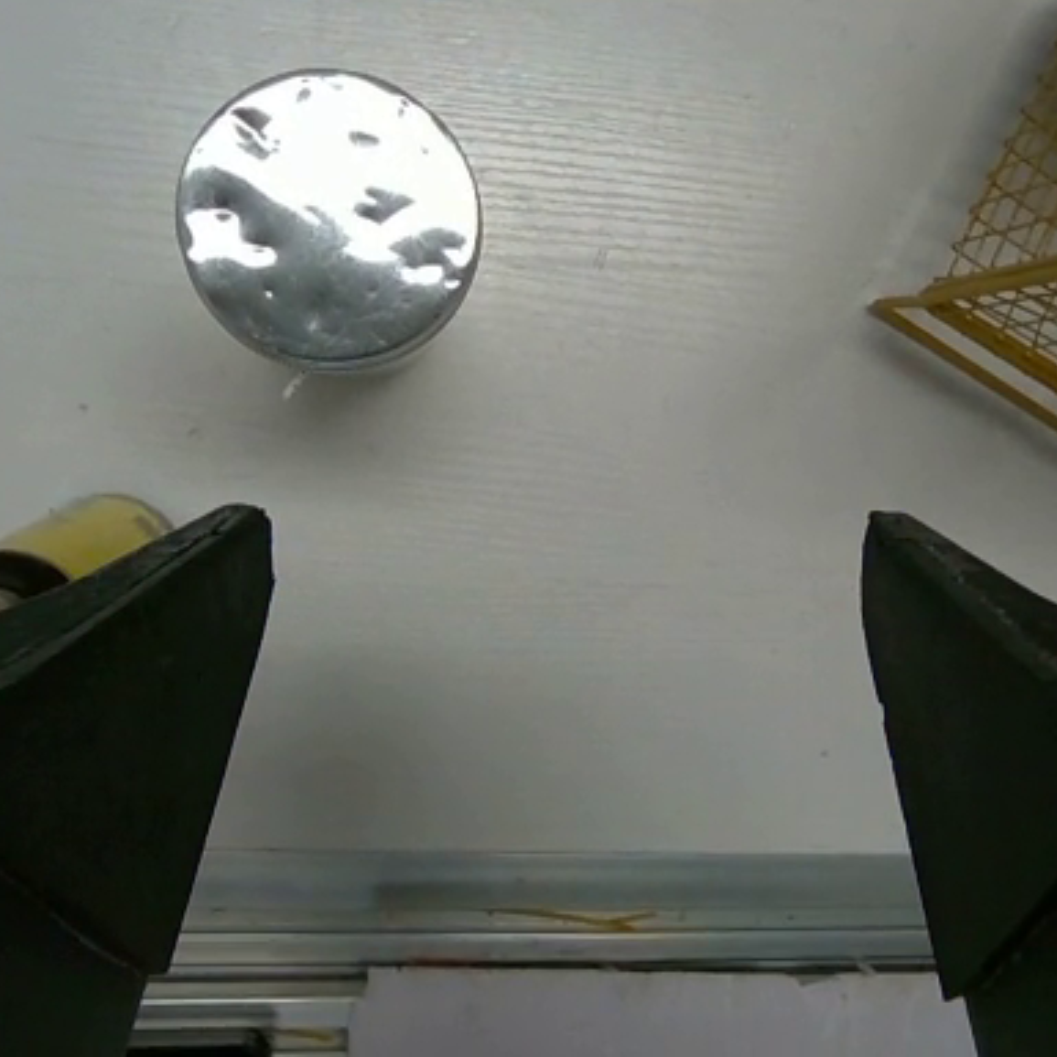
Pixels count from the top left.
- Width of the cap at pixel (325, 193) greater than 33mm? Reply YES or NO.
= YES
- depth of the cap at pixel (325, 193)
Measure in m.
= 0.203
